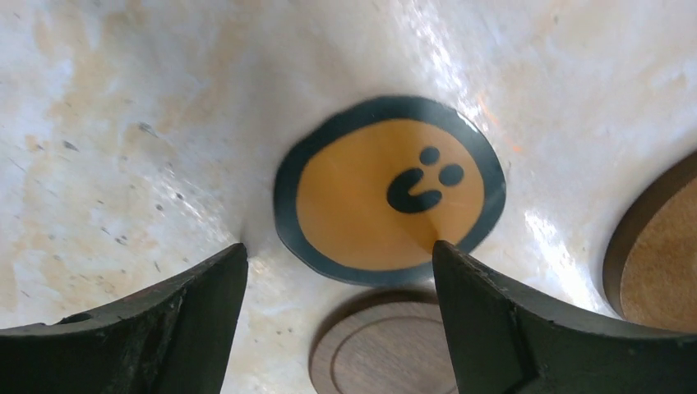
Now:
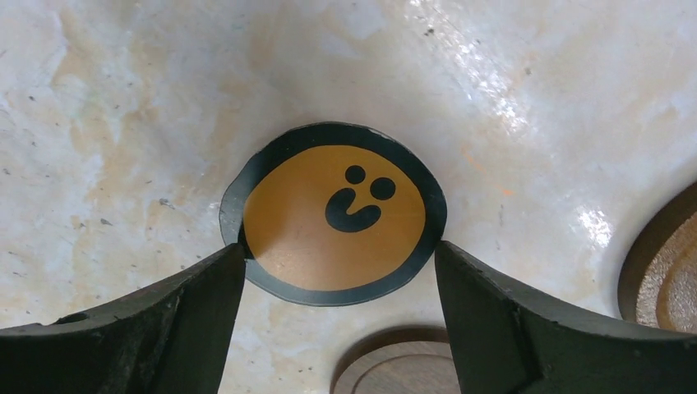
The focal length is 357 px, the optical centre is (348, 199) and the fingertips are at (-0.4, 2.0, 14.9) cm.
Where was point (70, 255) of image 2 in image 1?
[20, 183]
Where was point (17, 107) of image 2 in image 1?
out of view
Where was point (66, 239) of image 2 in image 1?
[17, 163]
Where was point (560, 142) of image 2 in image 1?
[576, 100]
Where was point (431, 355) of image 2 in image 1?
[420, 318]
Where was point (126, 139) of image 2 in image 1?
[105, 46]
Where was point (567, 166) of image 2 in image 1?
[578, 126]
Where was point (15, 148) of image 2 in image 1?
out of view
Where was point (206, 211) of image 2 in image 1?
[195, 142]
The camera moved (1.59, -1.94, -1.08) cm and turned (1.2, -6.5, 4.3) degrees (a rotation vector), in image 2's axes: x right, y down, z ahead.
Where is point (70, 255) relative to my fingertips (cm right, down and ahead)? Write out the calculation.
Match in image 1: (20, 183)
Lens distortion: small
Corrected for the turn = (20, 183) rotated by (-1.2, 6.5, -4.3) degrees = (88, 213)
Disparity in y = 213 - 255 = -42 px
Pixels from centre = 213 - 199 = 14 px
Depth = (focal length * move down - pixels from centre * move ahead) / disparity = (357 * (-1.94) - 14 * (-1.08)) / (-42) = (-692.58 - (-15.12)) / (-42) = -677.46 / (-42) = 16.1 cm
Right of the camera ~ -12.8 cm
Down from the camera ~ 2.6 cm
From the fingertips = (right, down, depth) - fingertips = (-12.8, 2.6, 16.1) - (-0.4, 2.0, 14.9) = (-12.4, 0.6, 1.2) cm
Would the fingertips close on that exact spot? no
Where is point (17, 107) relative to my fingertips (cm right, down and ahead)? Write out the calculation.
Match in image 1: out of view, so can't triangulate
Depth by eye ~ 13.1 cm
Right of the camera ~ -12.3 cm
Down from the camera ~ -3.4 cm
From the fingertips = (right, down, depth) - fingertips = (-12.3, -3.4, 13.1) - (-0.4, 2.0, 14.9) = (-11.9, -5.4, -1.8) cm
Would the fingertips close on that exact spot? no
